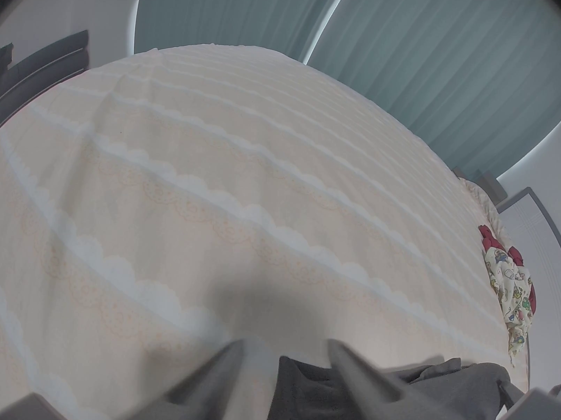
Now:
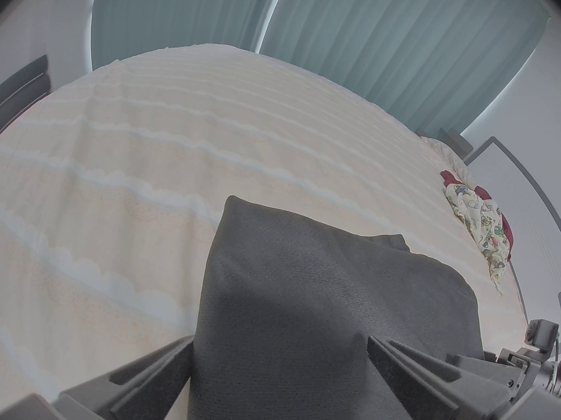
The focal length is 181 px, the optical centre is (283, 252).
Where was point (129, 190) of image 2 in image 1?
[143, 300]
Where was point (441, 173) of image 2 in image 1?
[480, 228]
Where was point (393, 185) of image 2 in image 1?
[449, 265]
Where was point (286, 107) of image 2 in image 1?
[349, 146]
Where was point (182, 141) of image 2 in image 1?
[224, 202]
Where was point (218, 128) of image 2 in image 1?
[276, 179]
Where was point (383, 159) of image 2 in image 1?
[440, 224]
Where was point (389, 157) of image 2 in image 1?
[443, 219]
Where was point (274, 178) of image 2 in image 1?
[347, 282]
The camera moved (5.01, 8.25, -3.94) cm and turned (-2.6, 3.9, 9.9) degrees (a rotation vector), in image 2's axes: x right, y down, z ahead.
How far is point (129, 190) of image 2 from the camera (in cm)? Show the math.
Match in image 1: (143, 300)
Lens distortion: too large to triangulate
Estimated depth ≈ 11.2 cm
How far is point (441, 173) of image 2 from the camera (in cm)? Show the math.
Match in image 1: (480, 228)
Lens distortion: too large to triangulate
Estimated depth ≈ 56.4 cm
